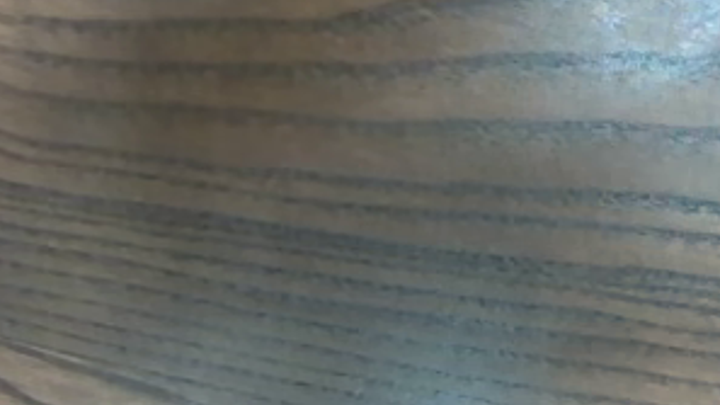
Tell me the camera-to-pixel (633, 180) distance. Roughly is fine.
161 mm
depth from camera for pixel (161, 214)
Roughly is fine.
177 mm
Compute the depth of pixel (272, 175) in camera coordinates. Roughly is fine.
171 mm
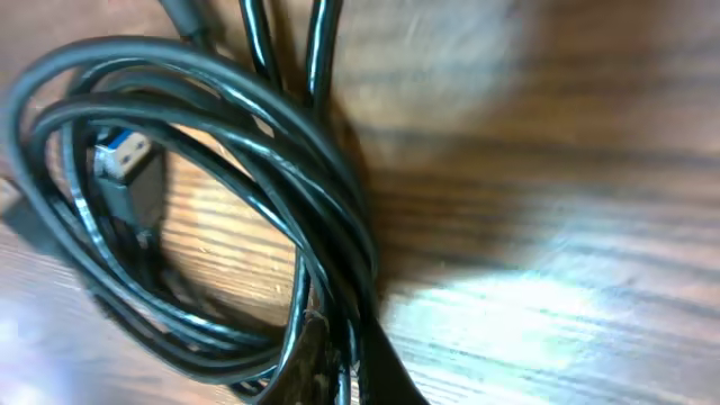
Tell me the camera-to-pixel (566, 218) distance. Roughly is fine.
75 mm
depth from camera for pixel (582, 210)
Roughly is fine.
73 mm
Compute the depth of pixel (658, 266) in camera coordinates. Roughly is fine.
72 mm
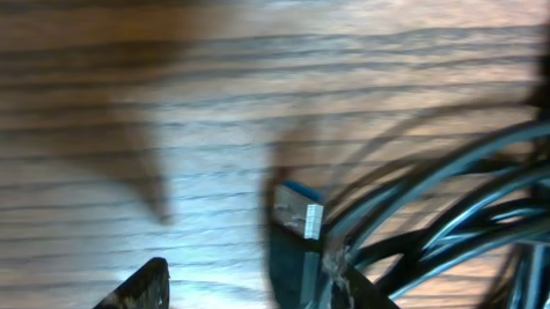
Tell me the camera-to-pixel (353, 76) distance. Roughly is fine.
94 mm
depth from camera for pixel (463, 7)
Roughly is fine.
90 mm
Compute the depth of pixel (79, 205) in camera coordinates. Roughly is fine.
96 mm
